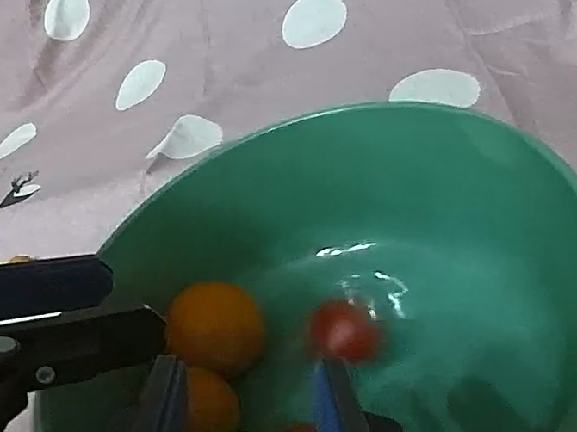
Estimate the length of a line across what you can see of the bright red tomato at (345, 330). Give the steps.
Real size ≈ 3.0 cm
Opposite edges: (310, 320), (380, 341)
Apparent size = √((380 - 310)² + (341 - 320)²) = 73 px
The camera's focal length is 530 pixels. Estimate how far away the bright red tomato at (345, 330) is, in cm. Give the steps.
Distance = focal length × real size / apparent size = 530 × 3.0 / 73 = 21.8 cm
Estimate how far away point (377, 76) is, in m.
0.403
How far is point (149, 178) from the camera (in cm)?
35.8
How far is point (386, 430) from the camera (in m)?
0.092
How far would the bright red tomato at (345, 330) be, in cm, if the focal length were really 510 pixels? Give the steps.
Distance = focal length × real size / apparent size = 510 × 3.0 / 73 = 21.0 cm
